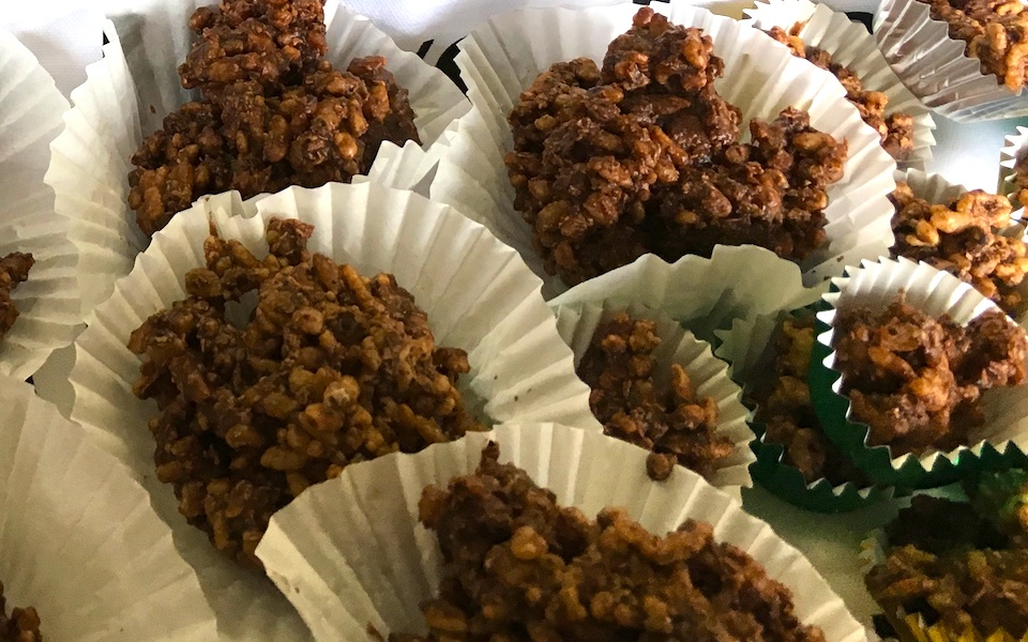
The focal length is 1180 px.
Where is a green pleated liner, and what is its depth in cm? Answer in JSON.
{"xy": [773, 454], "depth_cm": 19.9}
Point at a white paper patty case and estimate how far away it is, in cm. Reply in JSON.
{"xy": [701, 288], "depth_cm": 20.6}
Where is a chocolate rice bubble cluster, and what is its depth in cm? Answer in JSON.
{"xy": [286, 382], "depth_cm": 16.6}
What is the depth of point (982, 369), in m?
0.199
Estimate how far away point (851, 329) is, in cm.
19.7
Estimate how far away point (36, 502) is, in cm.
16.2
